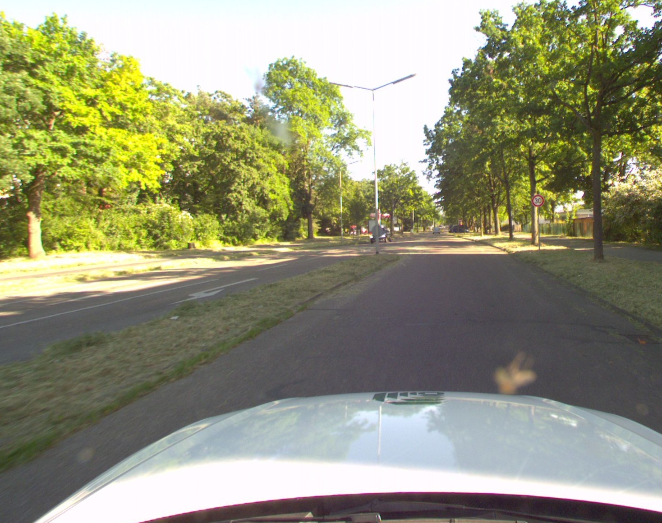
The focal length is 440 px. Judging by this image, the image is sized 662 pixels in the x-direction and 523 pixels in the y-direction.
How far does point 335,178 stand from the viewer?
2212 inches

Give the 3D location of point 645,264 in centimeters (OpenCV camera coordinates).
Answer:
(897, 15, 1127)

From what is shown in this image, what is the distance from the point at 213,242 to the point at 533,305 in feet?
115

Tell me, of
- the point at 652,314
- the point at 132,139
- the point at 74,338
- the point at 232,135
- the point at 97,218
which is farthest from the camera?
the point at 232,135

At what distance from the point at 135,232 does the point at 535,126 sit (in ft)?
101

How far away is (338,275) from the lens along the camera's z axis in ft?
42.6

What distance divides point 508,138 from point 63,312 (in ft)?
69.6

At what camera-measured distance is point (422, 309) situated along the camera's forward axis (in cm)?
789

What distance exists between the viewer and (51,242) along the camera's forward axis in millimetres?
32207

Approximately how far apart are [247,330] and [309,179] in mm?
52809

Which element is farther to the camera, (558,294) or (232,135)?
(232,135)

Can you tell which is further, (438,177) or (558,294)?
(438,177)

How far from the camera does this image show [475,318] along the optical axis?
23.0ft

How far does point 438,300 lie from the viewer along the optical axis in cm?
887

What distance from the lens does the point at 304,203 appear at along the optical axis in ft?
183

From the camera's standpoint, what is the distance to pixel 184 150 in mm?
46220

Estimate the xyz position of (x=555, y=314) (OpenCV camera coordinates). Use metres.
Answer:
(3.88, 0.93, 7.13)

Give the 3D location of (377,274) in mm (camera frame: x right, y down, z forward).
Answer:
(1559, 402, 14161)

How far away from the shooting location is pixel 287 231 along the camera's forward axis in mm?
54292

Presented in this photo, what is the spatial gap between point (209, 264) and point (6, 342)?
1690 cm

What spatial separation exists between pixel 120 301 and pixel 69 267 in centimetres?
1418

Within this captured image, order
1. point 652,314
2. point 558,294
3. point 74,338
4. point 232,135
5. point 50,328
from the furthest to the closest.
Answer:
point 232,135, point 558,294, point 50,328, point 74,338, point 652,314

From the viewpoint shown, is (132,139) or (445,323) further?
(132,139)
